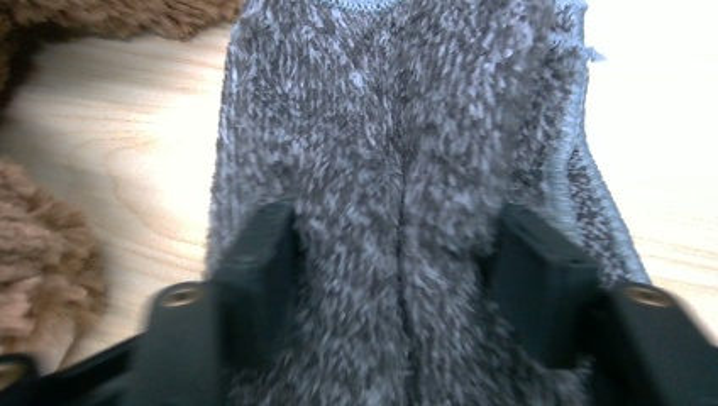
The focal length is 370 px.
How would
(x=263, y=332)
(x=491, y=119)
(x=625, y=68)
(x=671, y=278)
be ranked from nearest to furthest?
(x=263, y=332) → (x=491, y=119) → (x=671, y=278) → (x=625, y=68)

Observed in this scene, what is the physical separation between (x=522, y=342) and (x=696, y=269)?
81mm

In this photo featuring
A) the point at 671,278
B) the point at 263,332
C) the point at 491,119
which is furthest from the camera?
the point at 671,278

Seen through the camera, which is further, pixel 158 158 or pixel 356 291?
pixel 158 158

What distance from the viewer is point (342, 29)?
104 mm

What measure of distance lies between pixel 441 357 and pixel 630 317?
0.037 m

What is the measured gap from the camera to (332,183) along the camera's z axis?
0.090m

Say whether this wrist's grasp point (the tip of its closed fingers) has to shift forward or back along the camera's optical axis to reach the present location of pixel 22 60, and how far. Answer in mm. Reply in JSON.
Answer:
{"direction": "forward", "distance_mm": 23}

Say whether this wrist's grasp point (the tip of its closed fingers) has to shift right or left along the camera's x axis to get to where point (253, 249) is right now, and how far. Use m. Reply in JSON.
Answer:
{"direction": "left", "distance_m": 0.029}

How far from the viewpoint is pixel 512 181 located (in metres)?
0.095

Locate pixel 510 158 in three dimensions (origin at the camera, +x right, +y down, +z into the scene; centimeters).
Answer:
(3.7, -1.1, 9.0)

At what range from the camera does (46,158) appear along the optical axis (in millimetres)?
123

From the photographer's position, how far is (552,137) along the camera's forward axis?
0.324 ft

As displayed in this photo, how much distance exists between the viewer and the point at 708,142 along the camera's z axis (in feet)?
0.414

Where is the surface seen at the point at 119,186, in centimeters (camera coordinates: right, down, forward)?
(-7.8, -0.5, 12.0)

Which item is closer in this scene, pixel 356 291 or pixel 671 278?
pixel 356 291

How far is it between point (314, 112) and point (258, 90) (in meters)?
0.016

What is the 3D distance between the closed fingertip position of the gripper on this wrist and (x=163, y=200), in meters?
0.073

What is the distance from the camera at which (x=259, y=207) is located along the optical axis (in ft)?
0.297

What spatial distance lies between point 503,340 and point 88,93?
6.10 inches

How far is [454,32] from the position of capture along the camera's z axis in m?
0.096

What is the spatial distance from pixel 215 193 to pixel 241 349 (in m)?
0.044

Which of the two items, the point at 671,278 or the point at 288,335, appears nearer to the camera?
the point at 288,335

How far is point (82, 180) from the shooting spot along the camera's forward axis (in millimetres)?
121

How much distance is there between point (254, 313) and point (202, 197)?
6.7 centimetres

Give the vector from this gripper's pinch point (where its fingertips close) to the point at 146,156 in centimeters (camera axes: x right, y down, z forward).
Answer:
(-8.0, -2.2, 1.1)

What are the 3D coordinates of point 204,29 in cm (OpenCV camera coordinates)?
(-5.9, -6.6, 13.9)
